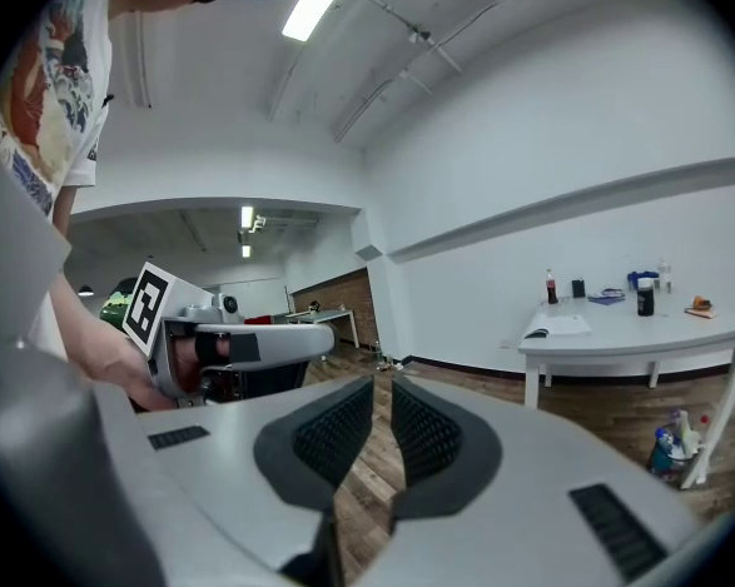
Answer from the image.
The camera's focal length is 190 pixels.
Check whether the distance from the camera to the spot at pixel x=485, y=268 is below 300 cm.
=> yes
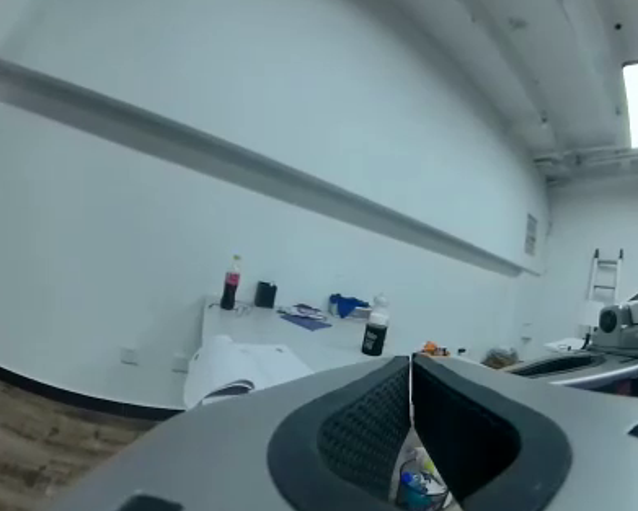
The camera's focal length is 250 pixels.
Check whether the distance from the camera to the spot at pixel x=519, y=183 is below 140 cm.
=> no
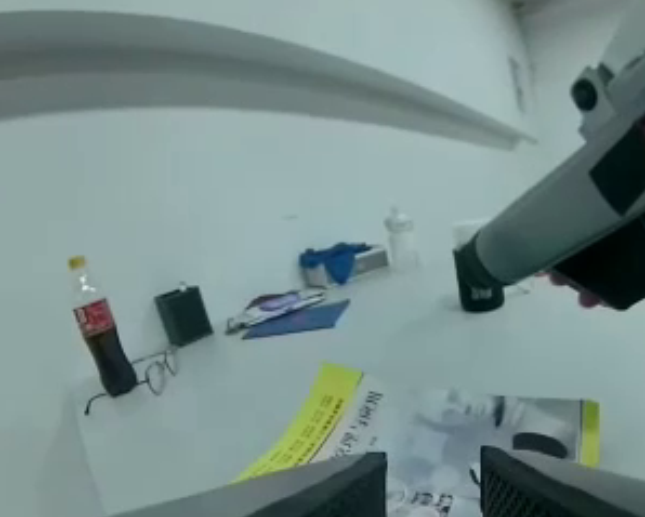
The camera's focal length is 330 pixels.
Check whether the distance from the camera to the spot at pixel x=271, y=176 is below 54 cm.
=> no
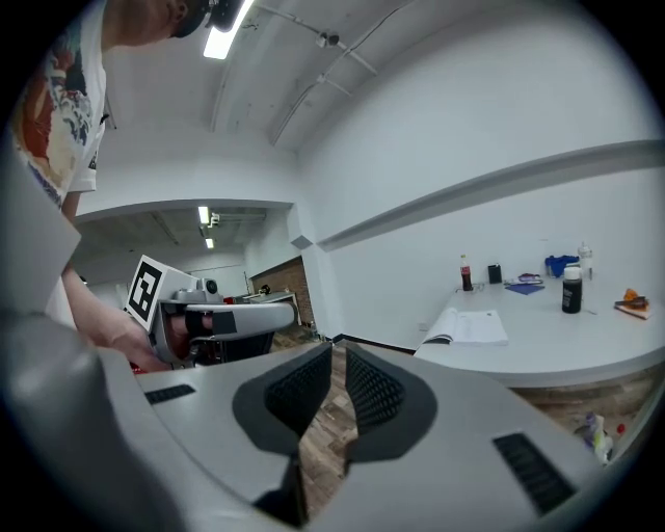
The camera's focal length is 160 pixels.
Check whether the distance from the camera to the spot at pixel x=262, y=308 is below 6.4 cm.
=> no
